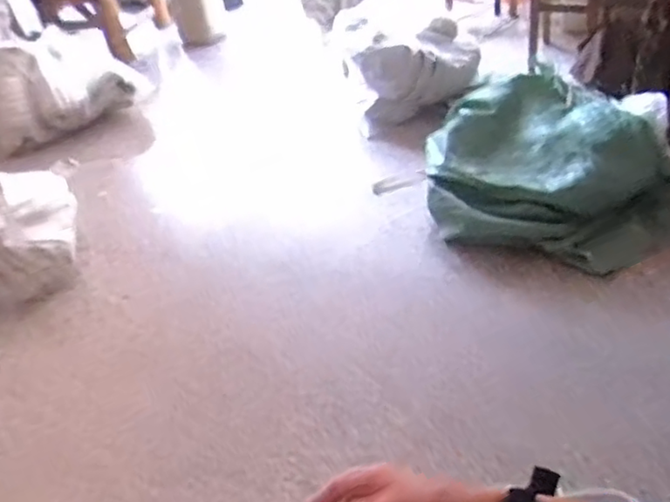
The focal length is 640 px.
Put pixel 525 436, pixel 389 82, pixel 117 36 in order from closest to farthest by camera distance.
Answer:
pixel 525 436 < pixel 389 82 < pixel 117 36

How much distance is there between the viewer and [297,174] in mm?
2198

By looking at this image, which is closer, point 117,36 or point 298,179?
point 298,179

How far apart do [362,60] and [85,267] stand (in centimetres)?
103.1

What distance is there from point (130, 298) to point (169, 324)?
0.146m

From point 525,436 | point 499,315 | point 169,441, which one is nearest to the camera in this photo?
point 525,436

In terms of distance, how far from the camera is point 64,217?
1.662 m

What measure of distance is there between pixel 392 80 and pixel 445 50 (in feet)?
0.654

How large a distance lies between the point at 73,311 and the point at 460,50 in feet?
4.663

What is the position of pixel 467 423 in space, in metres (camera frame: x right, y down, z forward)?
(0.243, 0.316, 1.151)

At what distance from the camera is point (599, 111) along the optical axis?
5.219 ft

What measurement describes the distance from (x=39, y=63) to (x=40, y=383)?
1.266 m

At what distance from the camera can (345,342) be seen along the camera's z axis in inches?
55.64

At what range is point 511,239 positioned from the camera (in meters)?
1.444

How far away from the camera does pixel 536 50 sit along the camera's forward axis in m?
2.323

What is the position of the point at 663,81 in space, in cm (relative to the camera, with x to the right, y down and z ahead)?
(108.4, -56.2, 202.9)

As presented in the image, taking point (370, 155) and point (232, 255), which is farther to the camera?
point (370, 155)

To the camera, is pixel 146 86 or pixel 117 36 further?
pixel 117 36

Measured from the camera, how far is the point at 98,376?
1394 millimetres

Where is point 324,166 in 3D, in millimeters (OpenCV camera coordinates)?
(-33, -274, 2099)

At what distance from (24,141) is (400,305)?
141.1cm

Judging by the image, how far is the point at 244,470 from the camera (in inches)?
45.72

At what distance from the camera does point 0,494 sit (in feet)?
4.026
